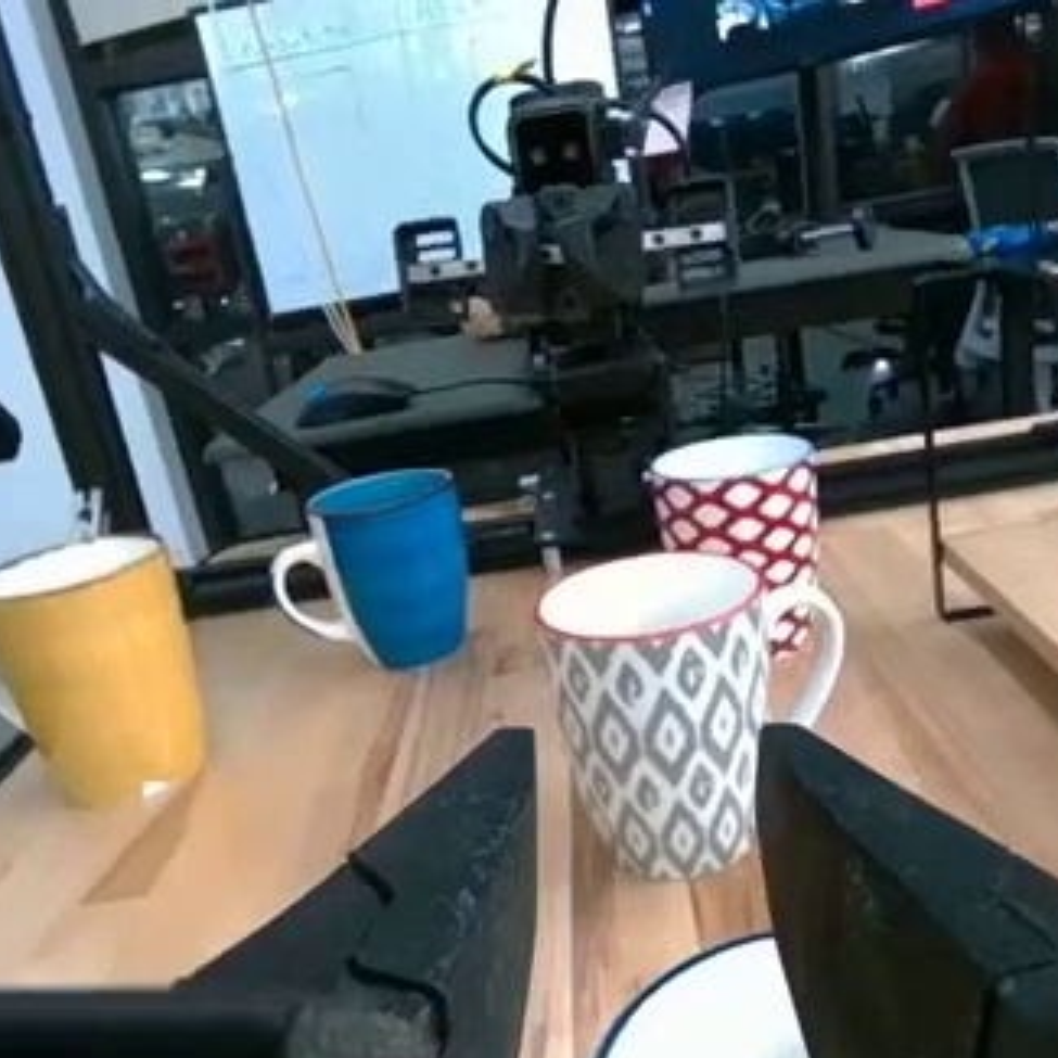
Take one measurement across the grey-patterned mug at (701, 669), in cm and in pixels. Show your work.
Actual size ≈ 11.7 cm
Opposite edges: (676, 554), (741, 853)
Size in pixels = √((741 − 676)² + (853 − 554)²) = 306 px
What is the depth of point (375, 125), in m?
2.88
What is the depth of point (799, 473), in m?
0.52
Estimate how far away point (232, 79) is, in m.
2.92
